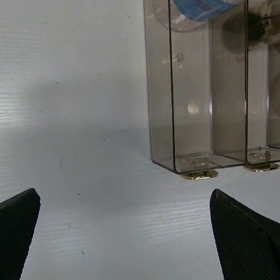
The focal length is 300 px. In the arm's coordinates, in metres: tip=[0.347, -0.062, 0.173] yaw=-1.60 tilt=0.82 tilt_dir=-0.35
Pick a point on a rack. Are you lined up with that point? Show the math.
Rack: at (194, 112)
Where the gripper would land if it went straight down: (78, 158)
Error right in the image ≈ 0.130 m
Error up in the image ≈ 0.049 m
Image right, in the arm's axes = (cos(yaw), sin(yaw)) = (cos(-1.60), sin(-1.60)) = (-0.029, -1.000)
Image up, in the arm's axes = (-sin(yaw), cos(yaw)) = (1.000, -0.029)
Move = error right * image right + error up * image up = 0.130 * (-0.029, -1.000) + 0.049 * (1.000, -0.029) = (0.045, -0.131) m
New position = tip + move = (0.347, -0.062) + (0.045, -0.131) = (0.392, -0.193) m
Length of the move = sqrt(0.045^2 + (-0.131)^2) = 0.139 m
Lined up (within 0.02 m)? 0.139 >= 0.02, so no
